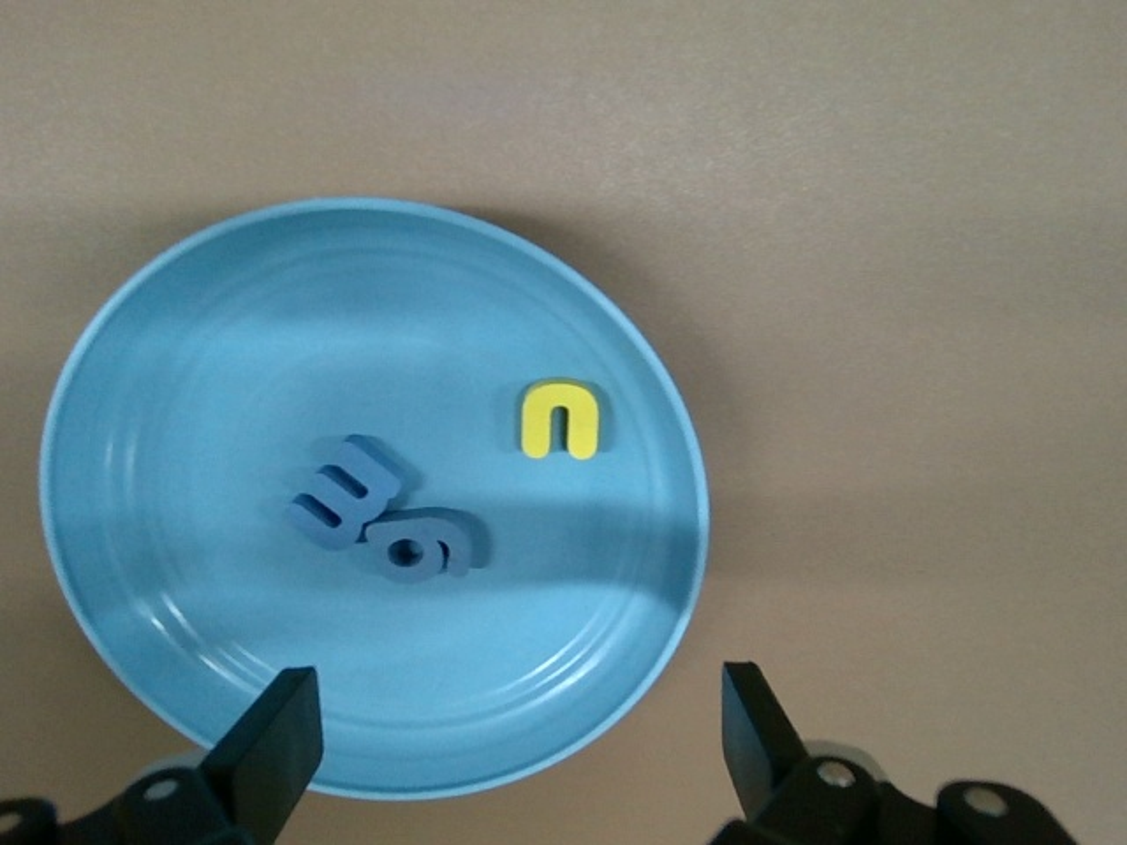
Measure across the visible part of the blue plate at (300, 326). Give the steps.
True size: about 19.3 cm
Opposite edges: (62, 374), (689, 616)
Size in pixels = sqrt((689 - 62)^2 + (616 - 374)^2) = 672 px
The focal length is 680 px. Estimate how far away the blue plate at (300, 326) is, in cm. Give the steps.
Depth = focal length * true size / size in pixels = 680 * 19.3 / 672 = 19.5 cm
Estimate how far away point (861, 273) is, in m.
0.208
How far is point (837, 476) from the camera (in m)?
0.228
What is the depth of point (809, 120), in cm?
19.5
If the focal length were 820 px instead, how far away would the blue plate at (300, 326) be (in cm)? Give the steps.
Depth = focal length * true size / size in pixels = 820 * 19.3 / 672 = 23.6 cm
